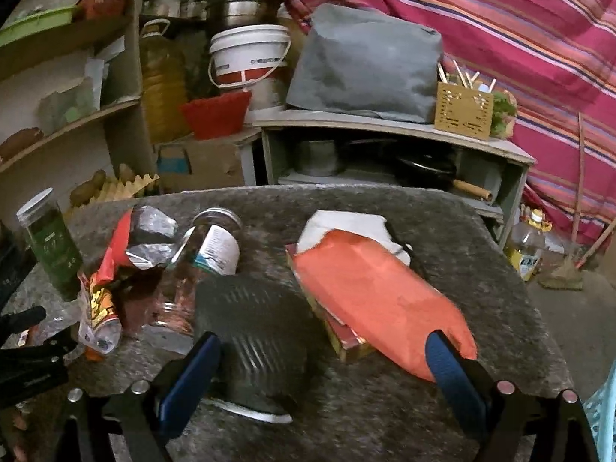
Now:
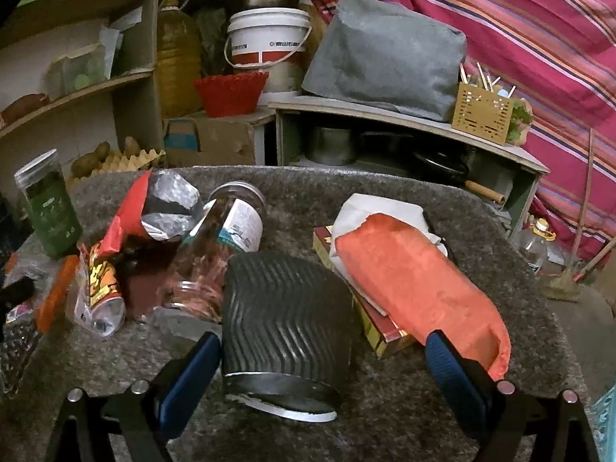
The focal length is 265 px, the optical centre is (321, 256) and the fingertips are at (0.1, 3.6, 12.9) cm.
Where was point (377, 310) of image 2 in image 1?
[336, 319]
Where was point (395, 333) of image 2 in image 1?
[354, 340]
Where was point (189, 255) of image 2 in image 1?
[172, 279]
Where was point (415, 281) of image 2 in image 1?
[373, 290]
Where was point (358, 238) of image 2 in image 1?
[316, 254]
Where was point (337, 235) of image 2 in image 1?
[299, 252]
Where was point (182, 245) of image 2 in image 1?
[165, 271]
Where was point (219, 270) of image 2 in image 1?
[193, 292]
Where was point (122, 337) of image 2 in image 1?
[122, 353]
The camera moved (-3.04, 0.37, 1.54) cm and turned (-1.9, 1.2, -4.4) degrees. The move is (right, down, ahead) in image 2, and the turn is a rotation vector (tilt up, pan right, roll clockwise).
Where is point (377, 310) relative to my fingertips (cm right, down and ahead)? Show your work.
In image 1: (336, 319)
Lens distortion: small
With the camera's turn undone = (336, 319) rotated by (1.9, -1.2, 4.4) degrees = (326, 310)
Shift in x = 326 − 377 = -51 px
Pixels from centre = 326 − 321 = 5 px
Depth = (focal length × move right − pixels from centre × move ahead) ÷ shift = (265 × (-3.04) − 5 × 1.54) ÷ (-51) = (-805.6 − 7.7) ÷ (-51) = -813.3 ÷ (-51) = 15.9 cm
Right of the camera = (x − centre x) × depth ÷ focal length = (377 − 321) × 15.9 ÷ 265 = 3.4 cm
Down from the camera = (y − centre y) × depth ÷ focal length = (310 − 256) × 15.9 ÷ 265 = 3.2 cm
Offset = (right, down, depth) − fingertips = (3.4, 3.2, 15.9) − (0.1, 3.6, 12.9) = (3.3, -0.4, 3.0) cm
Would closing now pinch that exact spot? no
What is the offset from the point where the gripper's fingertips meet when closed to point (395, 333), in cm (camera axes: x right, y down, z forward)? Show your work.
In image 1: (354, 340)
Lens distortion: small
With the camera's turn undone = (354, 340) rotated by (1.9, -1.2, 4.4) degrees = (342, 332)
Shift in x = 342 − 395 = -53 px
Pixels from centre = 342 − 321 = 21 px
Depth = (focal length × move right − pixels from centre × move ahead) ÷ shift = (265 × (-3.04) − 21 × 1.54) ÷ (-53) = (-805.6 − 32.34) ÷ (-53) = -837.94 ÷ (-53) = 15.8 cm
Right of the camera ≈ 4.7 cm
Down from the camera ≈ 4.9 cm
Offset = (right, down, depth) − fingertips = (4.7, 4.9, 15.8) − (0.1, 3.6, 12.9) = (4.6, 1.3, 2.9) cm
Would closing now pinch that exact spot? no
